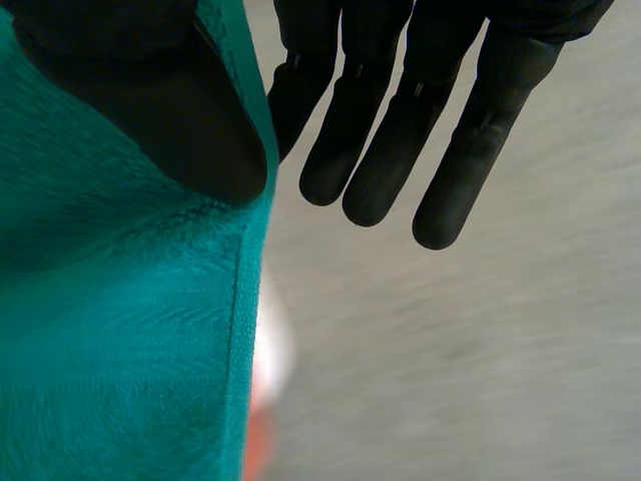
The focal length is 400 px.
How far away does the spot at (273, 457) sit from the point where this was shot? In cm, please. Just the number.
53.7
how far away is the spot at (508, 200) from the spot at (616, 113)
In cm, please. Just the number.
15.8
Would the spot at (508, 200) be more than 60 centimetres from the camera in this shot?
Nope
If I'm looking through this camera, how far away is the spot at (628, 297)? In cm, please. Just the number.
45.5
Checking: how far is the spot at (616, 113) from my camera right now? In cm, please. Just the number.
45.7
The spot at (369, 397) is less than 90 centimetres from camera, true?
Yep
Please give distance of the spot at (609, 218) from the spot at (381, 309). In cm, please. Just the number.
28.8
